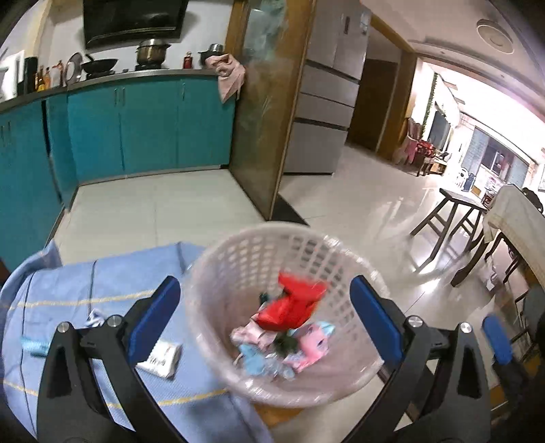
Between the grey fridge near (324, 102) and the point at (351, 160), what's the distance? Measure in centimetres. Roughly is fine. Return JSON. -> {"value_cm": 137}
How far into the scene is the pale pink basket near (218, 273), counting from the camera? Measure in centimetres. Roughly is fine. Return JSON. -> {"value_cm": 28}
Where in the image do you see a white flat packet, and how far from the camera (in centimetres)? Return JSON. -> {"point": [162, 358], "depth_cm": 17}
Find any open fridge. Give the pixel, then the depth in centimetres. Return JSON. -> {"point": null, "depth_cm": null}
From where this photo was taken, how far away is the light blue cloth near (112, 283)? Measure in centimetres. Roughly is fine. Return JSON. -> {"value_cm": 24}
